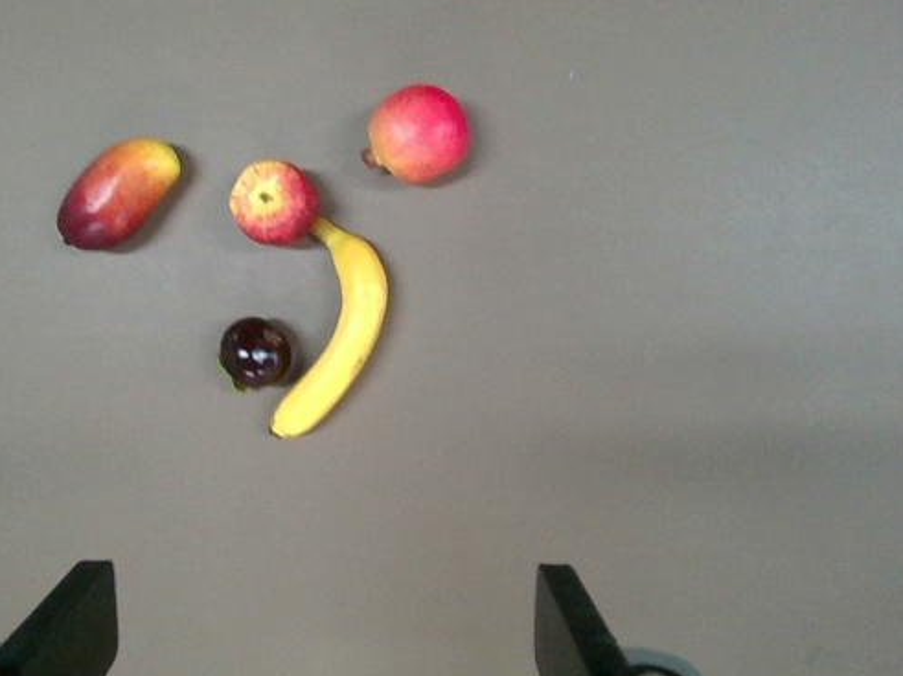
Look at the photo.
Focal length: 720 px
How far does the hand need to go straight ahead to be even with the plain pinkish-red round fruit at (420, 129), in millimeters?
394 mm
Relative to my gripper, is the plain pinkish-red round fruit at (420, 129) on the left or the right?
right
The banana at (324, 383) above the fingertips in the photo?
yes
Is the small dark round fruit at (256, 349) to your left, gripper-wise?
yes
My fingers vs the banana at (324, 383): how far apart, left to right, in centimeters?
left 2.8 cm
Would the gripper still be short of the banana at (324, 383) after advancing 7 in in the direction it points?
yes
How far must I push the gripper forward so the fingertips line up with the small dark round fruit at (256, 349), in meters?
0.426 m
